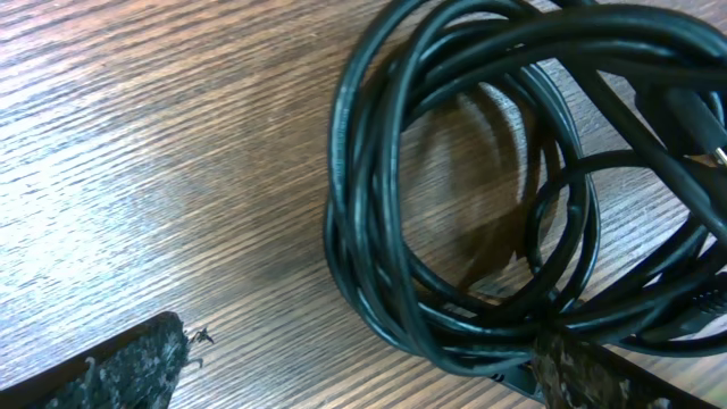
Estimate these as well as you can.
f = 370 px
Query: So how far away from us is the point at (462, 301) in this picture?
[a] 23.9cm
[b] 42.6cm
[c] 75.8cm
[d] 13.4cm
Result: d
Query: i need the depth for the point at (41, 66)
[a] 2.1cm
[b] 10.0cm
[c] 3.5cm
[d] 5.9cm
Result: b
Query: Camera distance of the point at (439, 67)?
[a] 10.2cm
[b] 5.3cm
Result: a
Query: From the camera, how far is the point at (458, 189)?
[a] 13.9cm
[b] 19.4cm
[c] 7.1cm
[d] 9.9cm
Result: a
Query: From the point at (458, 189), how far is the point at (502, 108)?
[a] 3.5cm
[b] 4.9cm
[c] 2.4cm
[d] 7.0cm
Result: a
